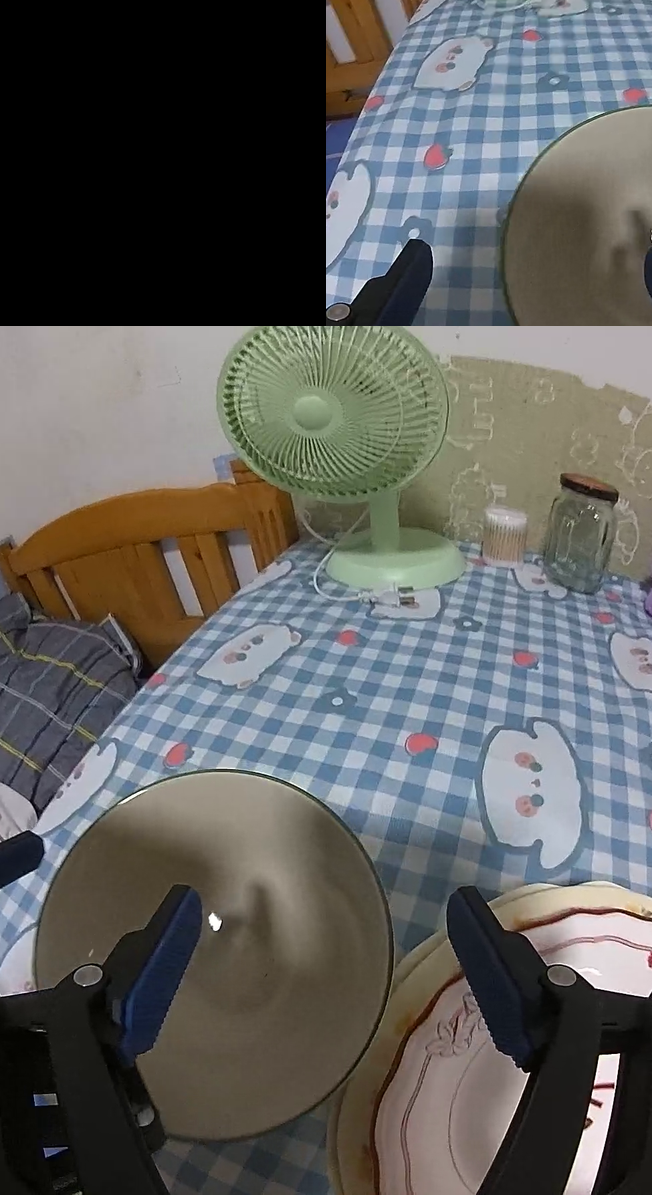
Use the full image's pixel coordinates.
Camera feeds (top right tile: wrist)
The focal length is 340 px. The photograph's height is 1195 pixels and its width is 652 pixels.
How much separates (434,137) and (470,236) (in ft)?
0.325

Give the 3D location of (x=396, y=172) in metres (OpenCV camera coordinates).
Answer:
(-0.077, 0.008, 0.274)

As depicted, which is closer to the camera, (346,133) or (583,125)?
(583,125)

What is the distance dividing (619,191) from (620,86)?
0.181 metres

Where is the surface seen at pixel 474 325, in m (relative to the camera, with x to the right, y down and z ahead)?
(-0.011, 0.100, 0.191)

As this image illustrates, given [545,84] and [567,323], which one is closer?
[567,323]

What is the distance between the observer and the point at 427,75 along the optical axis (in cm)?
34.2

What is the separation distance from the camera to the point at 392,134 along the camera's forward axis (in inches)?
11.68

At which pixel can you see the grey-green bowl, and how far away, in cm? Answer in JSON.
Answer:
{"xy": [619, 253], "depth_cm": 13.9}

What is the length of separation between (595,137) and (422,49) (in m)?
0.302

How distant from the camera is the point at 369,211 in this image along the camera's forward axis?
0.836ft

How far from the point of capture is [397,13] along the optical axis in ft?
2.085

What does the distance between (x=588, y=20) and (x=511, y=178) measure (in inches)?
9.43

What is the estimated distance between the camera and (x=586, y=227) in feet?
0.443

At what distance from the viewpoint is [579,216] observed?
0.440 feet

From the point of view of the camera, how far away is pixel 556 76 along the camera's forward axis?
0.312m

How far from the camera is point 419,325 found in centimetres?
19.6

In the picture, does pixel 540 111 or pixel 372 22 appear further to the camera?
pixel 372 22
